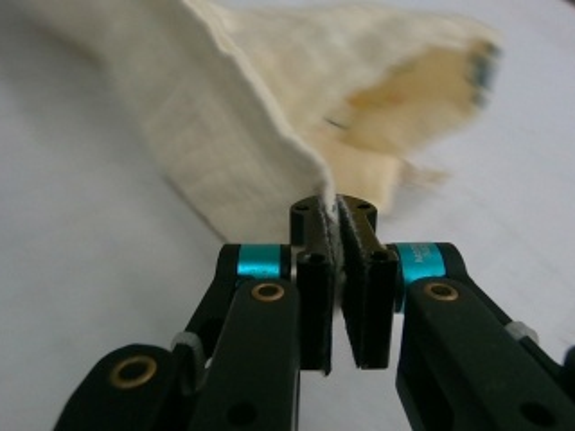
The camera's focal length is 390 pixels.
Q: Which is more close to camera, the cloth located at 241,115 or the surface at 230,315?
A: surface at 230,315
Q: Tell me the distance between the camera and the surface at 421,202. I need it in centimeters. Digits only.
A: 17.3
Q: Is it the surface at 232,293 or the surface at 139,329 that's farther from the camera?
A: surface at 139,329
